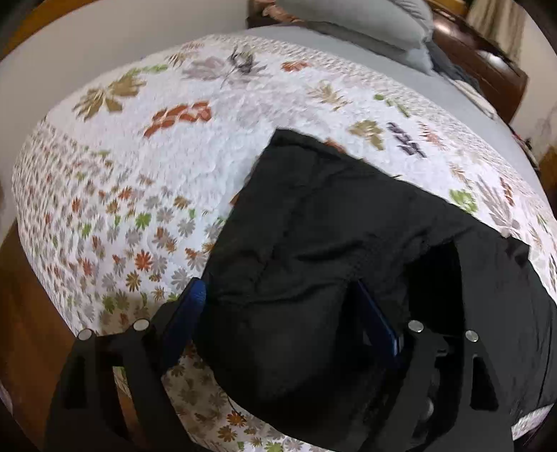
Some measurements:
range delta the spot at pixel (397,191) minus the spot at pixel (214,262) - 21 millimeters
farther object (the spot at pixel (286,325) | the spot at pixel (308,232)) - the spot at pixel (308,232)
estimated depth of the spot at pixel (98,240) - 125 millimeters
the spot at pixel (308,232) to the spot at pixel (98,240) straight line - 153 millimeters
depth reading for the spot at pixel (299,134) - 144 millimeters
